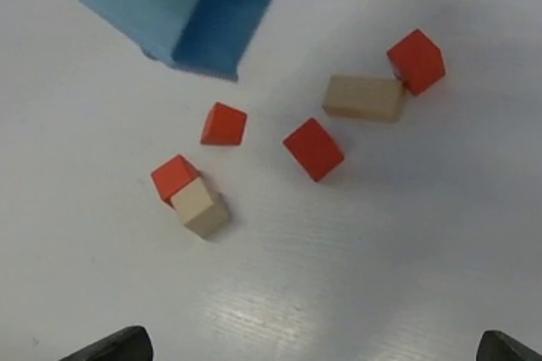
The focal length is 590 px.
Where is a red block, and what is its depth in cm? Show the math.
Location: (415, 56)
Edge pixels: (401, 42), (434, 83)
Span in pixels = sqrt((434 - 401)^2 + (83 - 42)^2) = 53 px
True span ≈ 3.9 cm
Distance = focal length * true span / span in pixels = 590 * 3.9 / 53 = 43.4 cm
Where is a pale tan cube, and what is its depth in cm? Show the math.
Location: (202, 211)
Edge pixels: (184, 188), (217, 229)
Span in pixels = sqrt((217 - 184)^2 + (229 - 188)^2) = 53 px
True span ≈ 4.0 cm
Distance = focal length * true span / span in pixels = 590 * 4.0 / 53 = 44.5 cm
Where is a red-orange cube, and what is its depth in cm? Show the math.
Location: (175, 174)
Edge pixels: (159, 190), (188, 162)
Span in pixels = sqrt((188 - 159)^2 + (190 - 162)^2) = 40 px
True span ≈ 3.1 cm
Distance = focal length * true span / span in pixels = 590 * 3.1 / 40 = 45.7 cm
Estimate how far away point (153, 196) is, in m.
0.494
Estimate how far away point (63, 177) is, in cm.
53.2
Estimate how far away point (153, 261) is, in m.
0.474
